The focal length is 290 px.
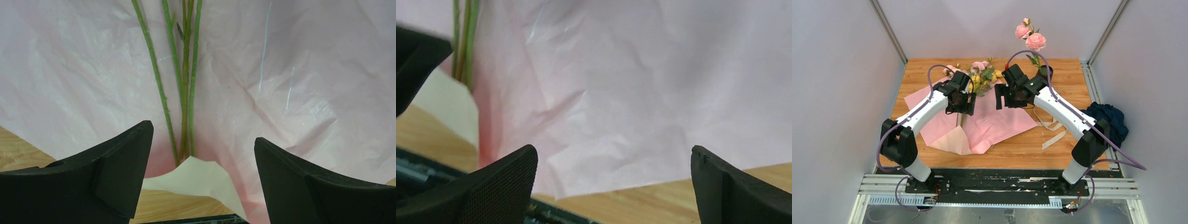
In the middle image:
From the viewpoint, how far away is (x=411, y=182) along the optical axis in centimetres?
48.0

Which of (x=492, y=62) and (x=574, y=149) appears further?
(x=492, y=62)

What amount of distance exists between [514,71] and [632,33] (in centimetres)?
15.0

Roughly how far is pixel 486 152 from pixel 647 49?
23.8 cm

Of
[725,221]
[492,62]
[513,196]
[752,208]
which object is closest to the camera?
[752,208]

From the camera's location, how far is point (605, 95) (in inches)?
13.03

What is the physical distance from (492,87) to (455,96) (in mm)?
47

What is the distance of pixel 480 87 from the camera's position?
38.5 cm

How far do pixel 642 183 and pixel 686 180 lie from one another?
0.177ft

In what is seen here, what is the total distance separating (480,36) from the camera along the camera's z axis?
14.23 inches

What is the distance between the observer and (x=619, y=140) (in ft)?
1.080

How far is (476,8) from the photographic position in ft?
1.148

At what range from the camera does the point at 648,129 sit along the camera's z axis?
326mm

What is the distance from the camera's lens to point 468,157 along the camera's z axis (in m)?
0.431

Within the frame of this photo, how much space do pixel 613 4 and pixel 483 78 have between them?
189mm

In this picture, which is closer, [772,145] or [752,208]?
[752,208]

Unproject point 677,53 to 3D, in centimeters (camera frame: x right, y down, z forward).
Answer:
(8.6, -6.0, 29.3)

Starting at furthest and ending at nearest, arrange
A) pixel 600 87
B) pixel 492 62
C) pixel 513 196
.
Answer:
pixel 492 62 → pixel 600 87 → pixel 513 196

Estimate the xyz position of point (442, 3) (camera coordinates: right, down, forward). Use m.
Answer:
(-0.176, -0.127, 0.364)

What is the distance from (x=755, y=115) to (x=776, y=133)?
0.030 meters

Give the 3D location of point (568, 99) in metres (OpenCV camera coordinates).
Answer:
(-0.028, -0.014, 0.343)

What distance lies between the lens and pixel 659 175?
328 mm

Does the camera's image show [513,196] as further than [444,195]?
Yes
